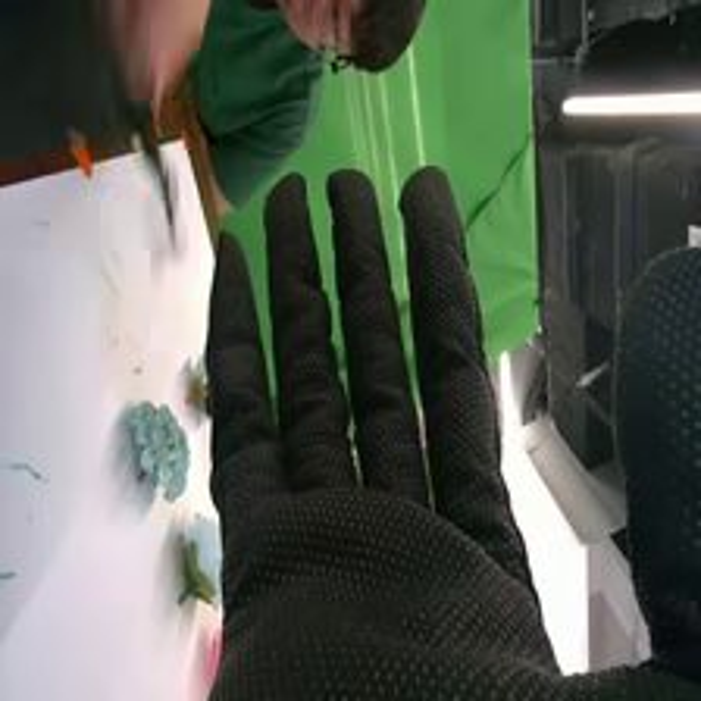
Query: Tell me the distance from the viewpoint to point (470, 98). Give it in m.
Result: Point (470, 98) sits about 1.2 meters away.
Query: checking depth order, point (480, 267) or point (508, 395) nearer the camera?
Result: Point (480, 267), I think.
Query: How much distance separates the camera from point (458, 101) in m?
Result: Maybe 1.2 meters.
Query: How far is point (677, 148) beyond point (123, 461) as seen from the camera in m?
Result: Just about 1.3 meters.
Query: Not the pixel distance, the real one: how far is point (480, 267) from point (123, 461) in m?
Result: Around 1.3 meters, point to point.
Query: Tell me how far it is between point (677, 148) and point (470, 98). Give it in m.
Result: Looks like 1.1 meters.
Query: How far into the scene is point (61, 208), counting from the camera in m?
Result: Estimated at 0.2 meters.
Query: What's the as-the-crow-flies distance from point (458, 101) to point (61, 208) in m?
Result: ~1.2 meters
